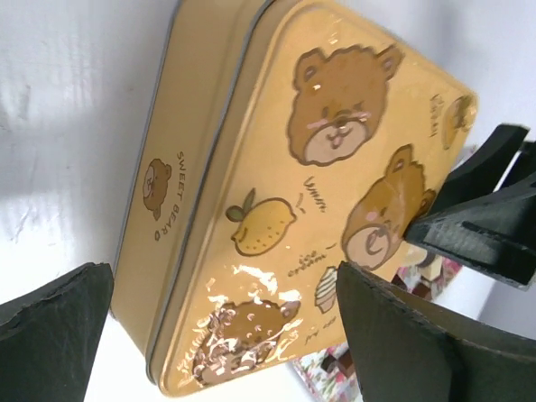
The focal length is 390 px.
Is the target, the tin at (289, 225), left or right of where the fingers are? right
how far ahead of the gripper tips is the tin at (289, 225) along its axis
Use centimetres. 3.0 centimetres
